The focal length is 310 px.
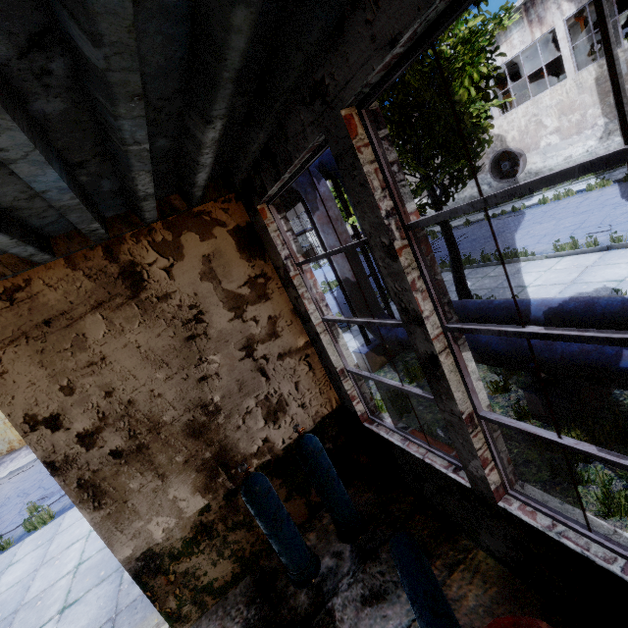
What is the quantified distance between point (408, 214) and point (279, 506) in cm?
341

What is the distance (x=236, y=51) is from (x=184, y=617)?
562 cm

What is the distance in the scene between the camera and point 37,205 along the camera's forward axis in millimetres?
2367

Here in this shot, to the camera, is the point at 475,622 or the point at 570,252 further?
the point at 570,252

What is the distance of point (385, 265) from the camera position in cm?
227

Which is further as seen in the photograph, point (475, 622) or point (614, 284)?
point (614, 284)

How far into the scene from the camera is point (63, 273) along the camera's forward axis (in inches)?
129

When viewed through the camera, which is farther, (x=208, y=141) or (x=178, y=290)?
(x=178, y=290)

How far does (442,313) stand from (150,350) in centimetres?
316

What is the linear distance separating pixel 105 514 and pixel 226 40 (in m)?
4.45

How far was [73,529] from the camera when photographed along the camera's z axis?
7480 mm

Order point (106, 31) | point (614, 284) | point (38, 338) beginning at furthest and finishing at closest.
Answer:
point (614, 284) > point (38, 338) > point (106, 31)

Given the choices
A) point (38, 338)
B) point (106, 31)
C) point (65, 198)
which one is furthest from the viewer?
point (38, 338)

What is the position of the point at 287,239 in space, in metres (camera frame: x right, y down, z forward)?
(-0.33, -0.90, 3.81)

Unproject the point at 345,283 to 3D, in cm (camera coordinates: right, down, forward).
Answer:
(71, -69, 704)

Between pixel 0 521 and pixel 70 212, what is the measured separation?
13.3m

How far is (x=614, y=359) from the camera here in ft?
10.9

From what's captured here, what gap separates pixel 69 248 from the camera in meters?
3.21

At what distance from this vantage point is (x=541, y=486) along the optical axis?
3.66 meters

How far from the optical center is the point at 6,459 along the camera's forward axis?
1678 cm

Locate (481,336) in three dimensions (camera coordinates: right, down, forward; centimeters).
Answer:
(255, 34, 479)

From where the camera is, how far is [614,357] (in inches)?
131

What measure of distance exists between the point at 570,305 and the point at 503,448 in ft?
10.1
